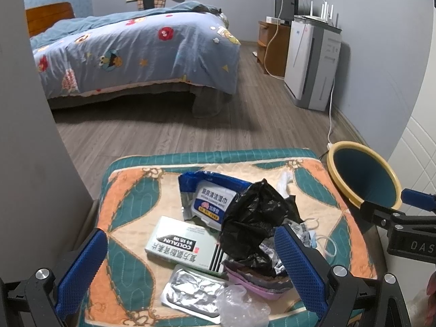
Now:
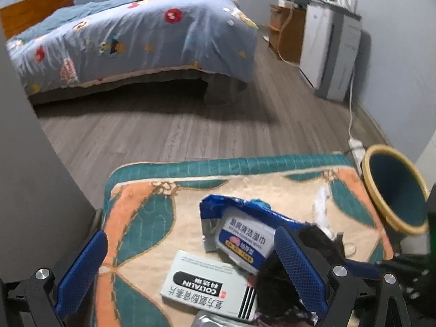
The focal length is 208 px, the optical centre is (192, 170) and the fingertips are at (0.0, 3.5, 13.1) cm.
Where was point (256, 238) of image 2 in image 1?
[220, 199]
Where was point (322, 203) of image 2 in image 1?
[284, 184]
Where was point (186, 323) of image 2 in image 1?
[166, 277]
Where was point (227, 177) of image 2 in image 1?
[204, 165]
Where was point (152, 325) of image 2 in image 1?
[137, 279]
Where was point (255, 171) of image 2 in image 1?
[227, 160]
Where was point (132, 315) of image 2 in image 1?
[121, 270]
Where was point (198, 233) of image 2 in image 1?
[179, 206]
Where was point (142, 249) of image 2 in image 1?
[132, 218]
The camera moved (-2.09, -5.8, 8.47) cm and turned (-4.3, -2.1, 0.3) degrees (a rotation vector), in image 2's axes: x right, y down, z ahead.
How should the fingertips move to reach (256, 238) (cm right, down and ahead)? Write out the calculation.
Same point in image 1: (220, 199)
Lens distortion: too large to triangulate
Depth ≈ 22.5 cm
Right of the camera ≈ 7.4 cm
Down from the camera ≈ 7.9 cm
From the fingertips = (right, down, depth) - fingertips = (7.4, 7.9, 22.5) - (0.0, 3.5, 13.1) = (7.4, 4.4, 9.4) cm
Between the fingers? no
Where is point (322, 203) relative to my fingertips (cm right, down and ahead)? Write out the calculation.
Same point in image 1: (284, 184)
Lens distortion: too large to triangulate
Depth ≈ 28.9 cm
Right of the camera ≈ 21.4 cm
Down from the camera ≈ 5.5 cm
From the fingertips = (right, down, depth) - fingertips = (21.4, 5.5, 28.9) - (0.0, 3.5, 13.1) = (21.4, 2.0, 15.8) cm
Between the fingers? no
